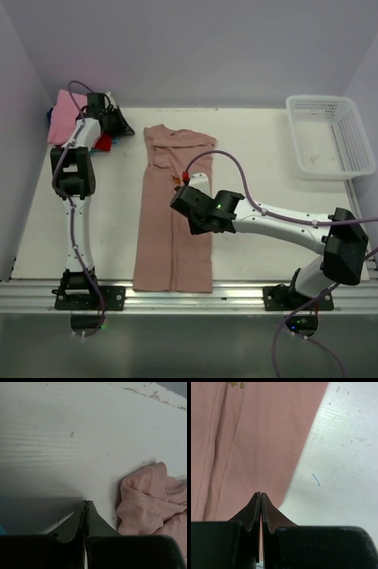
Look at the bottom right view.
what's the side-to-side gap from the fingers to the t-shirt located at (212,440)
Report lengths in mm. A rough figure will do. Format: JSON Use signs: + is left.
Answer:
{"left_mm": 76}
Give the along-axis distance from the fingertip plane to the t-shirt located at (212,440). Report lengths in mm. A rough figure will do. Format: JSON
Answer:
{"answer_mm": 112}
